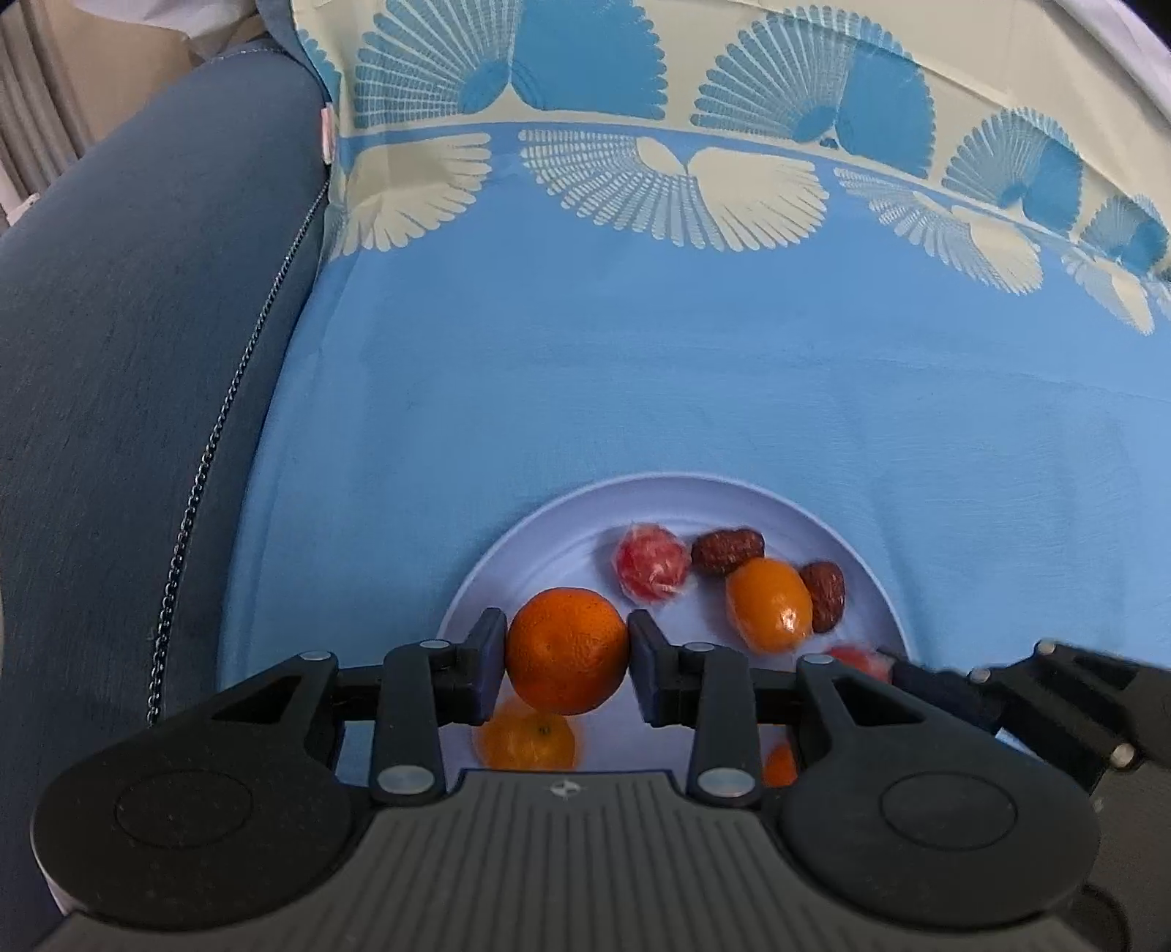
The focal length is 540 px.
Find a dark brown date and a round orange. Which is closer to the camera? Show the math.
Dark brown date: at (729, 551), depth: about 22.4 cm
Round orange: at (568, 660), depth: about 12.6 cm
Compare the depths: 12.6 < 22.4
Closer to the camera: round orange
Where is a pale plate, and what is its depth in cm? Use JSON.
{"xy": [659, 485], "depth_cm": 23.8}
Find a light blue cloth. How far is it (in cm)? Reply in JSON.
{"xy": [659, 352], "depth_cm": 31.3}
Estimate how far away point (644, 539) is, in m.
0.219
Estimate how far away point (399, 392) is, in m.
0.292
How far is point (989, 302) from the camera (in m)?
0.356
